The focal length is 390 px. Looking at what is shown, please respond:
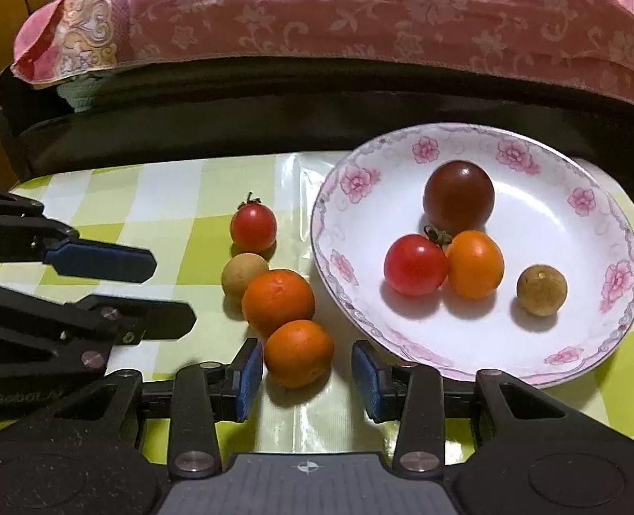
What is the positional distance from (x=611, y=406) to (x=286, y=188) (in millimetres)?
234

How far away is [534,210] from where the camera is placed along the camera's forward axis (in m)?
0.214

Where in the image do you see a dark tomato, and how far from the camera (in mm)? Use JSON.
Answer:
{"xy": [459, 194], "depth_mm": 191}

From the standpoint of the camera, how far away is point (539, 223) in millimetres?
207

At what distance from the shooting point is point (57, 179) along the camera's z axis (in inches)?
11.68

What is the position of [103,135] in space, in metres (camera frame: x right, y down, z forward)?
(-0.187, -0.107, 0.288)

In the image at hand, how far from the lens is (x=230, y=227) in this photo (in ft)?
0.728

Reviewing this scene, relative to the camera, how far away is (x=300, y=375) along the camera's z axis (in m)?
0.156

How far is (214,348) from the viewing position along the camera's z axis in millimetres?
186

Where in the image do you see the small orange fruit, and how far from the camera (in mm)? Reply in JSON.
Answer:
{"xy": [298, 352], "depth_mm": 154}

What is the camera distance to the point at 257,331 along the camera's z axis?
0.176 meters

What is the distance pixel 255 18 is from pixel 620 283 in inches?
10.78

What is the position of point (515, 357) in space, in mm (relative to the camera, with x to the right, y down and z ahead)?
(91, 46, 156)

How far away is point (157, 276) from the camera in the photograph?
22.0cm

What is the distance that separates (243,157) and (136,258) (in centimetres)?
13.1

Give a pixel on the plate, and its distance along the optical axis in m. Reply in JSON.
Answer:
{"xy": [582, 357], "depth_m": 0.129}

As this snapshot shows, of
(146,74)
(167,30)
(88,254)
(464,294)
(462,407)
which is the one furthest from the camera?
(146,74)

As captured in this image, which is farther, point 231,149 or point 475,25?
point 231,149

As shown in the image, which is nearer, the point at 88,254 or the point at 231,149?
the point at 88,254

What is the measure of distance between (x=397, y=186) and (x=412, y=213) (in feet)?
0.073
